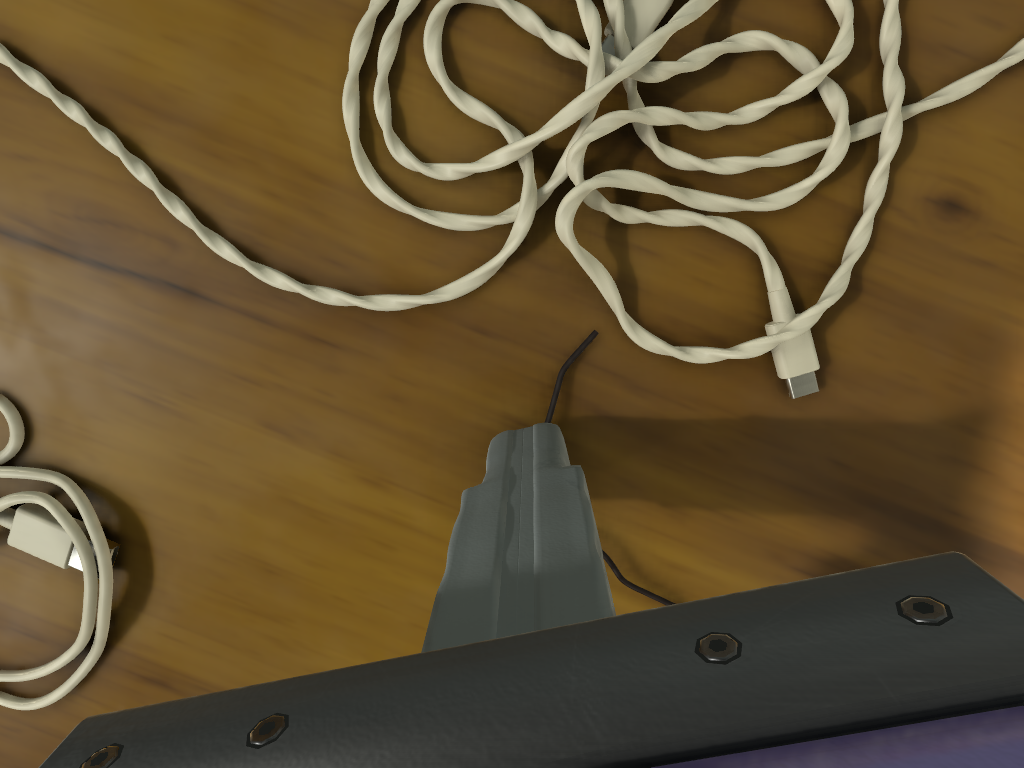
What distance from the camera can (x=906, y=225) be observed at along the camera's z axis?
174mm

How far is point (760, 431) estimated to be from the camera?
0.186 metres

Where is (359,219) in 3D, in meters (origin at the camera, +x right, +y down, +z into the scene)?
(-0.046, -0.050, 0.182)

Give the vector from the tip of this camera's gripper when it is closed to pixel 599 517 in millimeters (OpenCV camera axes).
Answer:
(22, 19, 10)

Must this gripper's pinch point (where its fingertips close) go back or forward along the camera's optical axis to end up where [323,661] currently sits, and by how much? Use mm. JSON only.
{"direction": "forward", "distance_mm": 24}

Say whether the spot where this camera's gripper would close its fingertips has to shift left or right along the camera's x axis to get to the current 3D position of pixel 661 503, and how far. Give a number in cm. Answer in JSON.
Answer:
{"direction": "right", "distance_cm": 4.1}

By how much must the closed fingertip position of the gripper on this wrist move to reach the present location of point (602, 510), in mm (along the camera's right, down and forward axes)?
(23, 16, 9)

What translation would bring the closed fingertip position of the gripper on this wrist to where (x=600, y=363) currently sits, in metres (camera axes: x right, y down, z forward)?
(0.021, -0.031, 0.001)

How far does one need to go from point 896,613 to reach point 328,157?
177 mm

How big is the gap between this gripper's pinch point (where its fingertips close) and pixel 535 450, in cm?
2.5

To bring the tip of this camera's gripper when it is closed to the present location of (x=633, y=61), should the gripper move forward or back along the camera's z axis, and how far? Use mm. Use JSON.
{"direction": "back", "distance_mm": 30}

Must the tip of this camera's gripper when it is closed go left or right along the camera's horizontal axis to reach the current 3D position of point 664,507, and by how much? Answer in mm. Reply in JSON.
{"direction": "right", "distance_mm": 42}

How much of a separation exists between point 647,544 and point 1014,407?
0.117 meters

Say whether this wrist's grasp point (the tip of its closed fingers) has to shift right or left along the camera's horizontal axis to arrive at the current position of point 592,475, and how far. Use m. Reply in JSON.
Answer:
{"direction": "right", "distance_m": 0.019}

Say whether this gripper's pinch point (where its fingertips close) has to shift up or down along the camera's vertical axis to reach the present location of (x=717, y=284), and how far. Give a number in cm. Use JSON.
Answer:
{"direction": "up", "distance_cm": 5.4}

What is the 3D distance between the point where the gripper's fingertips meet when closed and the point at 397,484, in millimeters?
46

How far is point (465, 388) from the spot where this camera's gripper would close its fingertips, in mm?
31

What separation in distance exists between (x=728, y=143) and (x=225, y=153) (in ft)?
0.489

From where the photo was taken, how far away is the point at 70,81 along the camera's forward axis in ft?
0.591

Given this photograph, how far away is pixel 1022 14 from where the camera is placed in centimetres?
16.3
